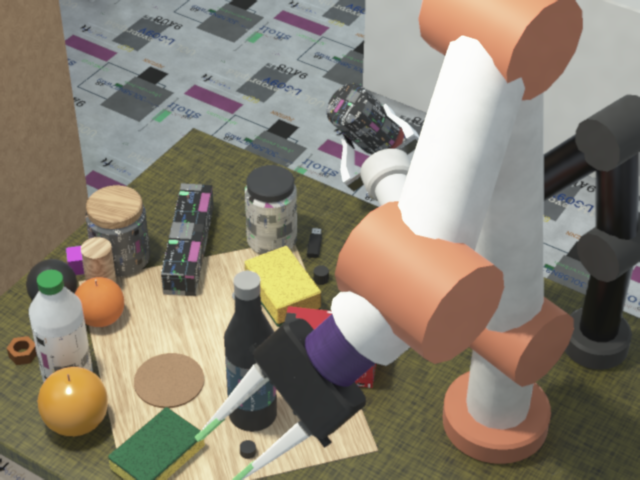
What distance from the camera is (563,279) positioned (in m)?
2.77

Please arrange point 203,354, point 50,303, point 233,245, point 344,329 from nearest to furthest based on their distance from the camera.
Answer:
point 344,329
point 50,303
point 203,354
point 233,245

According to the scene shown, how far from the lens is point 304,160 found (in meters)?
3.04

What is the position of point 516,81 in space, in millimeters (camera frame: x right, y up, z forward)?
(168, 136, 1157)

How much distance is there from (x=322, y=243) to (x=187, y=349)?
267 mm

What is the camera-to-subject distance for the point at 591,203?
2936mm

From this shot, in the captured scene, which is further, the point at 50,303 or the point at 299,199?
the point at 299,199

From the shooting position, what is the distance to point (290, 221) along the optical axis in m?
1.83

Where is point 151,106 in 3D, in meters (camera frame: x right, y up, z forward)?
(-0.397, 0.314, 3.177)

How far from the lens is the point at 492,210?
1.33m

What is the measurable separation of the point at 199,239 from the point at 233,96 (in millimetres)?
1419

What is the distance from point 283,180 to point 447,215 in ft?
2.31

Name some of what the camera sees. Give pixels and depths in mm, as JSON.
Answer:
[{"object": "coaster", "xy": [169, 380], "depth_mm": 1695}, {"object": "jar", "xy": [271, 209], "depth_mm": 1800}]

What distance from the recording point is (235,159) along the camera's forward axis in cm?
201.9

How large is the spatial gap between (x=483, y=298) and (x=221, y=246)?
0.80 m

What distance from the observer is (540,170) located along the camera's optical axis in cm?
131.1

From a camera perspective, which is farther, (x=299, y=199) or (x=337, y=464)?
(x=299, y=199)

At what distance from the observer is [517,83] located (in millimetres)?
1158
